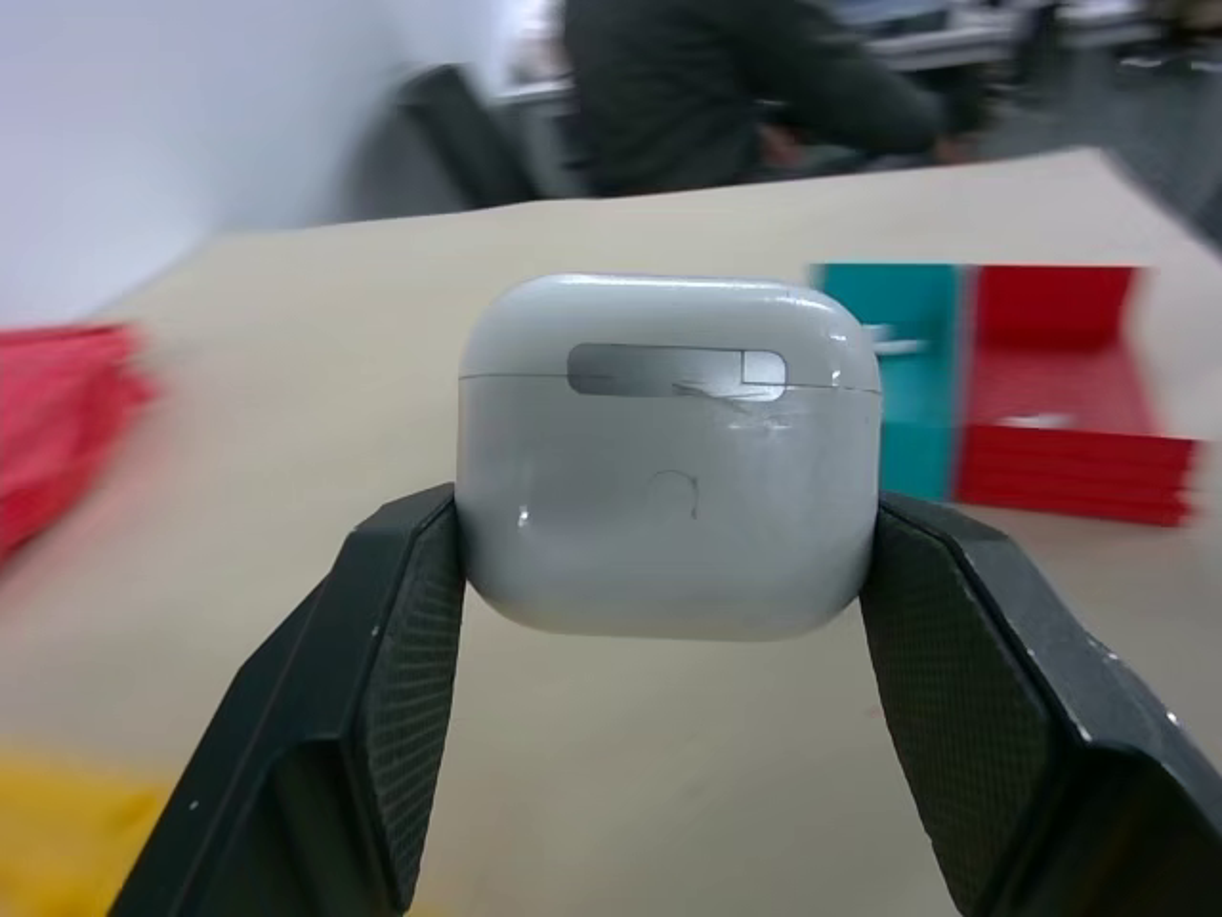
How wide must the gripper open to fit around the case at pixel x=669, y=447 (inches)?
2.0 inches
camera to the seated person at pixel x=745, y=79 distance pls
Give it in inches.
36.1 inches
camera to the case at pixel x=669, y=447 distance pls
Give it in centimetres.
8.8 centimetres
